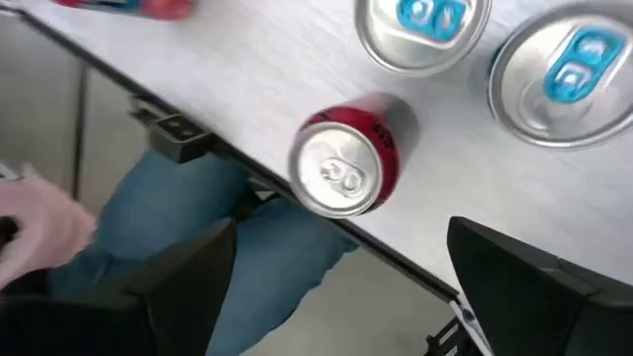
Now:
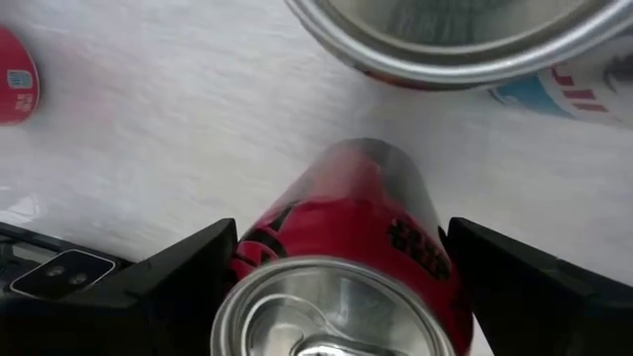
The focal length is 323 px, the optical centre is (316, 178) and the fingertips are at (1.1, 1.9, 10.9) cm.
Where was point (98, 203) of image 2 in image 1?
[205, 89]
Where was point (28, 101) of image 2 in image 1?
[186, 9]
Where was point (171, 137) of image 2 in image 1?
[269, 60]
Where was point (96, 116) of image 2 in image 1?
[225, 32]
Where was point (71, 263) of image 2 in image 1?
[182, 122]
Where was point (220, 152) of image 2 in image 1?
[297, 78]
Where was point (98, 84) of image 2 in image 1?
[234, 11]
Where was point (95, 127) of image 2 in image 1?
[221, 38]
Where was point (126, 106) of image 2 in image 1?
[247, 31]
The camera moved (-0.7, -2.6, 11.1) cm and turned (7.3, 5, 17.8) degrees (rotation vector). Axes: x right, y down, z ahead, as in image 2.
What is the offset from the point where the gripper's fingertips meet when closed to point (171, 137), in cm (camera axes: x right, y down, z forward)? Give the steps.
In image 1: (269, 60)
Lens distortion: small
Corrected for the turn = (269, 60) rotated by (-7.3, -5, -17.8) degrees = (215, 126)
Disparity in x = 215 − 171 = 44 px
Pixels from centre = 215 − 316 = -101 px
Depth = (focal length × move right − pixels from centre × move ahead) / disparity = (323 × (-0.7) − (-101) × 11.1) / 44 = (-226.1 − (-1121.1)) / 44 = 895 / 44 = 20.3 cm
Right of the camera = (x − centre x) × depth / focal length = (171 − 316) × 20.3 / 323 = -9.1 cm
Down from the camera = (y − centre y) × depth / focal length = (137 − 178) × 20.3 / 323 = -2.6 cm
Offset = (right, down, depth) − fingertips = (-9.1, -2.6, 20.3) − (1.1, 1.9, 10.9) = (-10.2, -4.5, 9.4) cm
Between the fingers? no
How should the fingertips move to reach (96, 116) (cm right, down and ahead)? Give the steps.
In image 1: (225, 32)
Lens distortion: small
Corrected for the turn = (225, 32) rotated by (-7.3, -5, -17.8) degrees = (164, 113)
Disparity in x = 164 − 96 = 68 px
Pixels from centre = 164 − 316 = -152 px
Depth = (focal length × move right − pixels from centre × move ahead) / disparity = (323 × (-0.7) − (-152) × 11.1) / 68 = (-226.1 − (-1687.2)) / 68 = 1461.1 / 68 = 21.5 cm
Right of the camera ≈ -14.8 cm
Down from the camera ≈ -4.2 cm
Offset = (right, down, depth) − fingertips = (-14.8, -4.2, 21.5) − (1.1, 1.9, 10.9) = (-15.9, -6.1, 10.6) cm
Between the fingers? no
